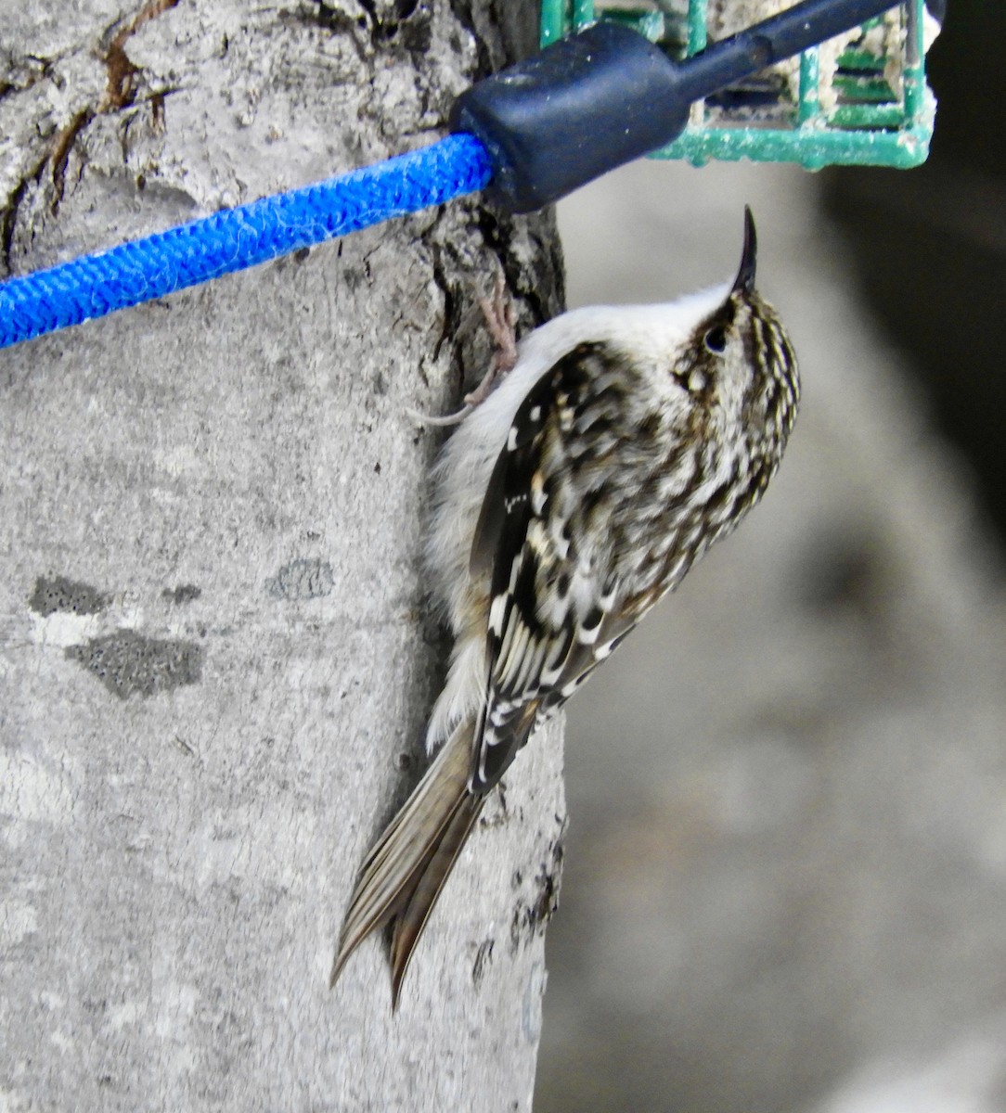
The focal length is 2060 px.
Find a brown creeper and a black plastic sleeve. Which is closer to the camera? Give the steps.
Brown creeper: at (572, 538), depth ~ 29.8 cm
Black plastic sleeve: at (572, 113), depth ~ 24.3 cm
Comparison: 24.3 < 29.8
Closer to the camera: black plastic sleeve
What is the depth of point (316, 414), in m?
0.26
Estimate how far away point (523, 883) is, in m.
0.28
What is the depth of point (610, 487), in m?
0.30
